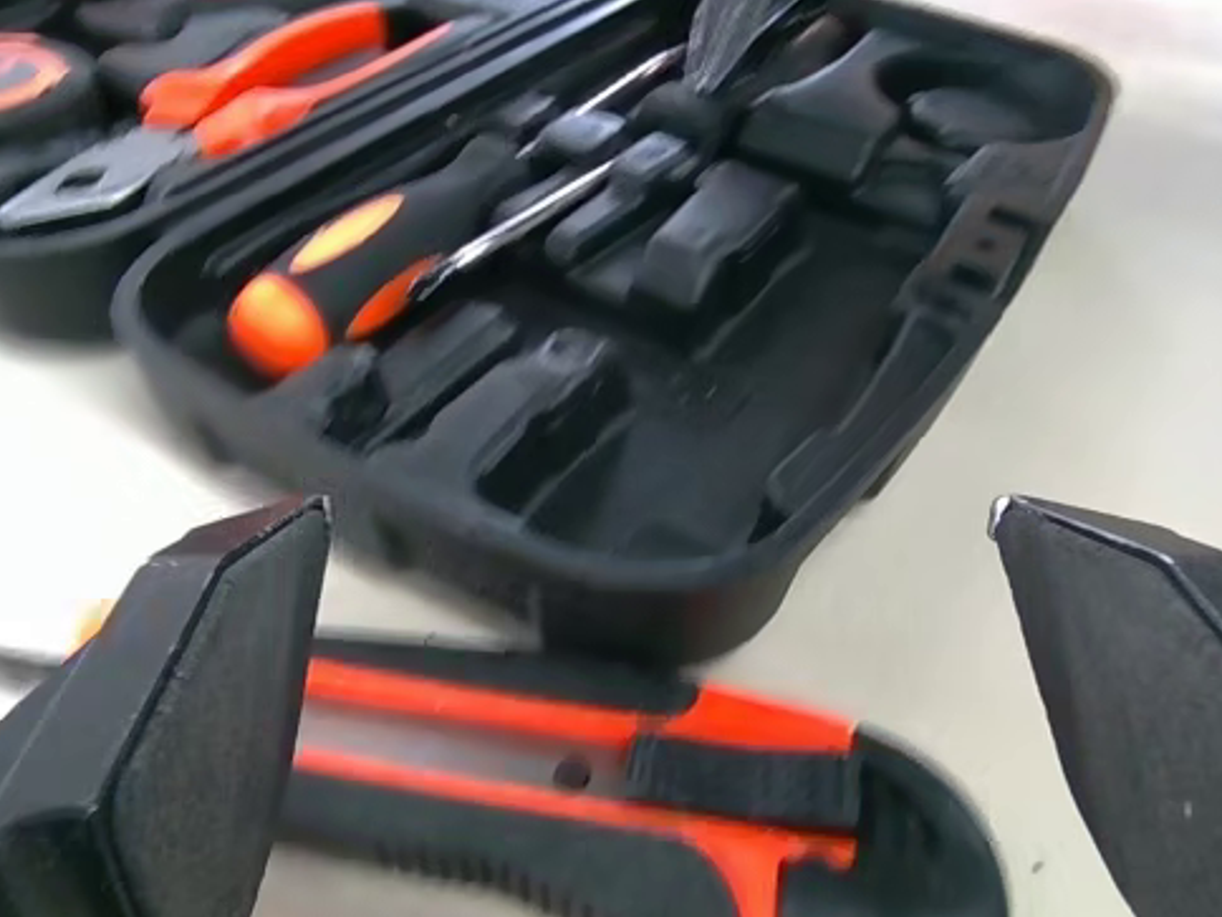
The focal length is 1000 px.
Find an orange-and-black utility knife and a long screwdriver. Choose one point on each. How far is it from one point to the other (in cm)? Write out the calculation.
Orange-and-black utility knife: at (718, 829), depth ≈ 13.1 cm
Long screwdriver: at (352, 274), depth ≈ 19.3 cm
Gap across the image ≈ 10.6 cm
Depth gap = 19.3 − 13.1 = 6.2 cm
Total distance = √(gap across the image² + depth gap²) = √(10.6² + 6.2²) = 12.3 cm
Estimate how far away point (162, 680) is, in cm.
6.7
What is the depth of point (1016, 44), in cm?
27.5
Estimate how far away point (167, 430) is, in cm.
18.7
